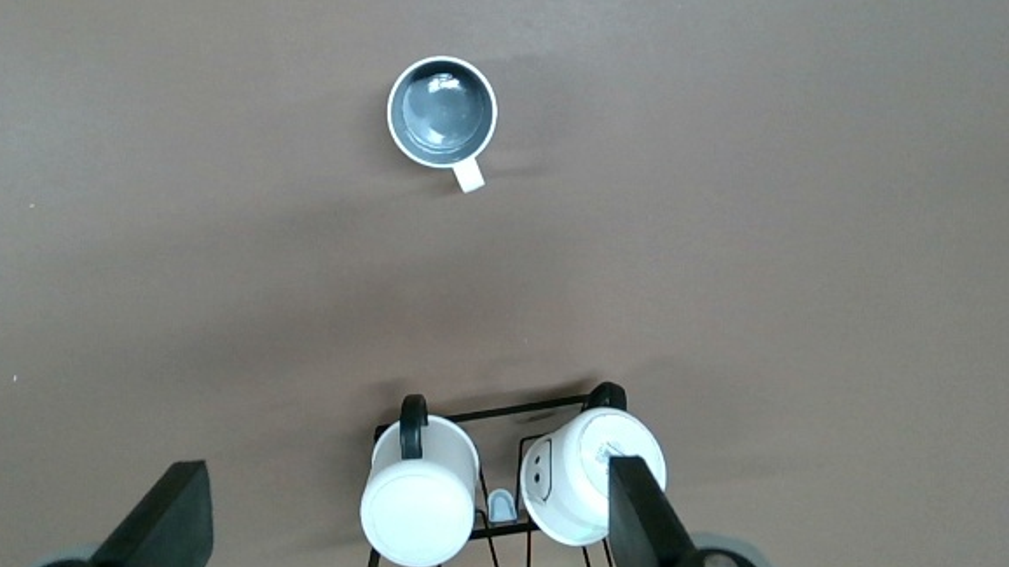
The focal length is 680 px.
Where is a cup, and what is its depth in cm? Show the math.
Location: (440, 100)
Edge pixels: (431, 167), (452, 59)
Size in pixels = sqrt((452 - 431)**2 + (167 - 59)**2) = 110 px
True size ~ 8.7 cm
Distance = focal length * true size / size in pixels = 680 * 8.7 / 110 = 53.8 cm
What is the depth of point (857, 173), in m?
0.608
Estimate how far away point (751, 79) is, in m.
0.593
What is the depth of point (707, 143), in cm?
60.5
